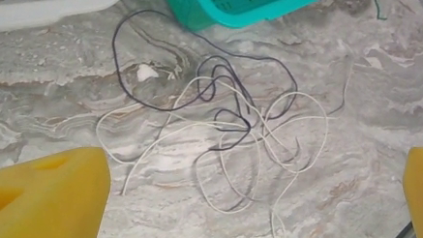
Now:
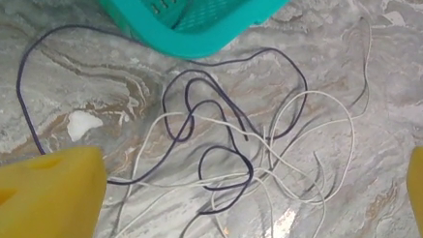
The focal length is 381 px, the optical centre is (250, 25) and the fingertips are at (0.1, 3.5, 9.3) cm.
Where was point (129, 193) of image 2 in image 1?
[167, 122]
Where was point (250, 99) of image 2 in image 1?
[255, 88]
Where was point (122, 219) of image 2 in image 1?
[160, 136]
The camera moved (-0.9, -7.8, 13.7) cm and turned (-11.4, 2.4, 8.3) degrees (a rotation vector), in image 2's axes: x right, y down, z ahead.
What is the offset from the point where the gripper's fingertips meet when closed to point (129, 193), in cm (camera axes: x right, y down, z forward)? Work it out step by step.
Match in image 1: (167, 122)
Lens distortion: small
Corrected for the turn = (167, 122) rotated by (11.4, -2.4, -8.3) degrees = (162, 57)
Shift in y = 57 - 193 = -136 px
Pixels from centre = 57 - 25 = 32 px
Depth = (focal length × move down - pixels from centre × move ahead) / shift = (381 × (-7.8) - 32 × 13.7) / (-136) = (-2971.8 - 438.4) / (-136) = -3410.2 / (-136) = 25.1 cm
Right of the camera ≈ -8.1 cm
Down from the camera ≈ 11.2 cm
From the fingertips = (right, down, depth) - fingertips = (-8.1, 11.2, 25.1) - (0.1, 3.5, 9.3) = (-8.2, 7.7, 15.8) cm
Between the fingers? no
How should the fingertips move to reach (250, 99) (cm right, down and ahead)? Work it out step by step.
Match in image 1: (255, 88)
Lens distortion: small
Corrected for the turn = (255, 88) rotated by (11.4, -2.4, -8.3) degrees = (243, 12)
Shift in y = 12 - 99 = -87 px
Pixels from centre = 12 - 25 = -13 px
Depth = (focal length × move down - pixels from centre × move ahead) / shift = (381 × (-7.8) - (-13) × 13.7) / (-87) = (-2971.8 - (-178.1)) / (-87) = -2793.7 / (-87) = 32.1 cm
Right of the camera = (x - centre x) × depth / focal length = (250 - 250) × 32.1 / 381 = 0.0 cm
Down from the camera = (y - centre y) × depth / focal length = (99 - 25) × 32.1 / 381 = 6.2 cm
From the fingertips = (right, down, depth) - fingertips = (0.0, 6.2, 32.1) - (0.1, 3.5, 9.3) = (-0.1, 2.7, 22.8) cm
Between the fingers? no
